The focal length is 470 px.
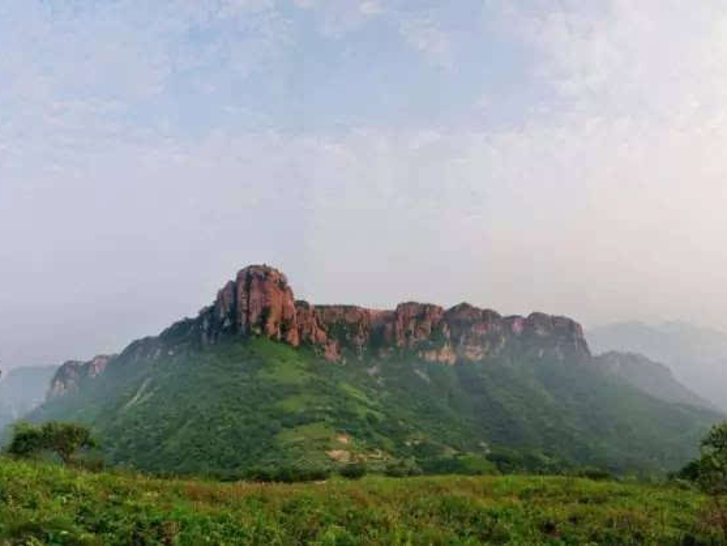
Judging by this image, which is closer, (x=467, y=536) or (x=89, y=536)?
(x=89, y=536)

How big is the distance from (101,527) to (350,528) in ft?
23.3

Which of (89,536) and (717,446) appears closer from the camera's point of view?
(89,536)

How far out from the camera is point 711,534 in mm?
15051

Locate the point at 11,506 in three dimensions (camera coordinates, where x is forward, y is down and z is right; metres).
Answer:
(11.44, 5.91, -8.94)

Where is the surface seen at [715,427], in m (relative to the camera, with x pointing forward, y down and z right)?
(45.59, 14.74, 33.41)

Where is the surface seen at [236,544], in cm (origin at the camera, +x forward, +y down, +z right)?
(1221, 719, -337)

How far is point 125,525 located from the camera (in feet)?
38.7

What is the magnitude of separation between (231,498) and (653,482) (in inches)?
1018

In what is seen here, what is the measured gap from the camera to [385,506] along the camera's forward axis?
1686cm

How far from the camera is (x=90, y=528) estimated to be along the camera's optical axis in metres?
11.4

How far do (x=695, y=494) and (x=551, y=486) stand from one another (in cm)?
688

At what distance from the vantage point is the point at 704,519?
1650 cm

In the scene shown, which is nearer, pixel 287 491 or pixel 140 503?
pixel 140 503

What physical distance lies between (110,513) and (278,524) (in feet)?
15.8

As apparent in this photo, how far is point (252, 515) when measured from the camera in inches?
585

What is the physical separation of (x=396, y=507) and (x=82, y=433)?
160 feet

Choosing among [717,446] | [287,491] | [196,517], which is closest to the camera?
[196,517]

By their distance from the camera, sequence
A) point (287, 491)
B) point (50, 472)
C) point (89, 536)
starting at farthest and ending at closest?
1. point (287, 491)
2. point (50, 472)
3. point (89, 536)

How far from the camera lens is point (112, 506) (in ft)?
43.6

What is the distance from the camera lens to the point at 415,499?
18.8 meters

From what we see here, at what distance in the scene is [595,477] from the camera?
4666cm

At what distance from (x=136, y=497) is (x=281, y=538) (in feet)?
17.9
